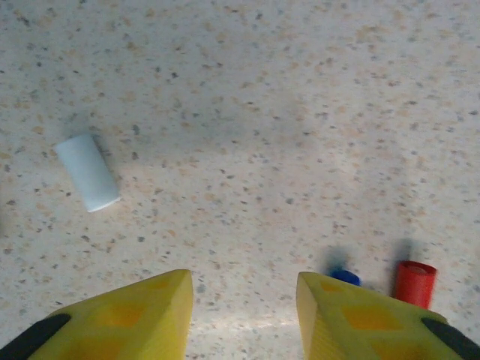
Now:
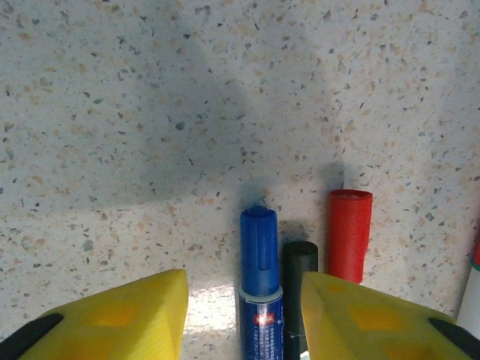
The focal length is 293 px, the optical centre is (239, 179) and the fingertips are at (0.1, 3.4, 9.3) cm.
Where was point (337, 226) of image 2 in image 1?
[405, 293]
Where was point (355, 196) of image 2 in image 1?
[421, 269]
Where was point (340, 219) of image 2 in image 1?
[406, 286]
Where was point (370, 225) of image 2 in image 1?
[431, 294]
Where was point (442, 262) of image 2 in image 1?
out of view
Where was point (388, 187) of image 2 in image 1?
[446, 262]
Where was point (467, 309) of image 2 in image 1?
out of view
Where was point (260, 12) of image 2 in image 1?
[364, 120]
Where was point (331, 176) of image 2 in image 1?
[401, 249]
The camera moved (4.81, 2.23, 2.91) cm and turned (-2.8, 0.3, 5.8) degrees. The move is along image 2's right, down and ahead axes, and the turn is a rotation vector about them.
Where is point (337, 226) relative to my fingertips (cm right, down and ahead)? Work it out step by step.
Same point in image 1: (405, 293)
Lens distortion: small
Corrected for the turn = (405, 293) rotated by (2.8, -0.3, -5.8) degrees = (410, 260)
Disparity in x = 410 - 337 = 73 px
Pixels from centre = 410 - 239 = 171 px
Depth = (focal length · move right - pixels from centre · move ahead) / disparity = (293 · 4.81 - 171 · 2.91) / 73 = (1409.33 - 497.61) / 73 = 911.72 / 73 = 12.5 cm
Right of the camera = (x - centre x) · depth / focal length = (337 - 239) · 12.5 / 293 = 4.2 cm
Down from the camera = (y - centre y) · depth / focal length = (226 - 179) · 12.5 / 293 = 2.0 cm
Offset = (right, down, depth) - fingertips = (4.2, 2.0, 12.5) - (0.1, 3.4, 9.3) = (4.1, -1.4, 3.2) cm
Between the fingers? no
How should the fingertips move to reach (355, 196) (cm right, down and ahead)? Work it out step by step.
Same point in image 1: (421, 269)
Lens distortion: small
Corrected for the turn = (421, 269) rotated by (2.8, -0.3, -5.8) degrees = (424, 235)
Disparity in x = 424 - 355 = 69 px
Pixels from centre = 424 - 239 = 185 px
Depth = (focal length · move right - pixels from centre · move ahead) / disparity = (293 · 4.81 - 185 · 2.91) / 69 = (1409.33 - 538.35) / 69 = 870.98 / 69 = 12.6 cm
Right of the camera = (x - centre x) · depth / focal length = (355 - 239) · 12.6 / 293 = 5.0 cm
Down from the camera = (y - centre y) · depth / focal length = (196 - 179) · 12.6 / 293 = 0.7 cm
Offset = (right, down, depth) - fingertips = (5.0, 0.7, 12.6) - (0.1, 3.4, 9.3) = (4.9, -2.7, 3.3) cm
Between the fingers? no
